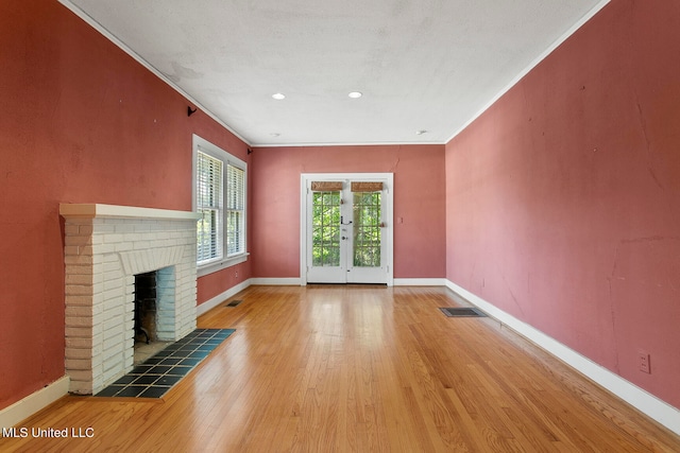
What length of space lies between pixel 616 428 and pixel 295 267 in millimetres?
4844

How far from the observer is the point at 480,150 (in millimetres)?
4309

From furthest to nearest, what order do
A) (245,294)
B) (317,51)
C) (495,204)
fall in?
(245,294)
(495,204)
(317,51)

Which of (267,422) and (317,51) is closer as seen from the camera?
(267,422)

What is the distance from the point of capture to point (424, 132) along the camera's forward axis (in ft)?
17.1

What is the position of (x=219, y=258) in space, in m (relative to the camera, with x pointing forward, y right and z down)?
(4.63, -1.73, 0.46)

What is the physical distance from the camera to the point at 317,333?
11.1 feet

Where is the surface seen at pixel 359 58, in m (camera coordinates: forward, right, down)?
(2.90, 0.18, -1.51)

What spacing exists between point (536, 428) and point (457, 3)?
8.82ft

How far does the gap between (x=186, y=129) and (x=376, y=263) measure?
3786 millimetres

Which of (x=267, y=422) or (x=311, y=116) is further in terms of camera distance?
(x=311, y=116)

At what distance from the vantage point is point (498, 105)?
3773 mm

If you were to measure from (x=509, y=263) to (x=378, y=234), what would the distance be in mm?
2688

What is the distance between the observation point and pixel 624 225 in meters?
2.05

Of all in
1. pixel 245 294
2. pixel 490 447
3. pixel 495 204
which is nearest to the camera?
pixel 490 447

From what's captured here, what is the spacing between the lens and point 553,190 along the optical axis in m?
2.77

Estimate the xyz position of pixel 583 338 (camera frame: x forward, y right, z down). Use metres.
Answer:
(2.42, 1.83, 0.85)

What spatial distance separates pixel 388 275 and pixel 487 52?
3.96m

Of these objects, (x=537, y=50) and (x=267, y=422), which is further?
(x=537, y=50)

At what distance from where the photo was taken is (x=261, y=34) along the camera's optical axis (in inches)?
100

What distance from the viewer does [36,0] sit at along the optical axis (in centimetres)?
194

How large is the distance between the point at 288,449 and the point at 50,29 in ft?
9.43

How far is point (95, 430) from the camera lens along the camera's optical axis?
5.88ft
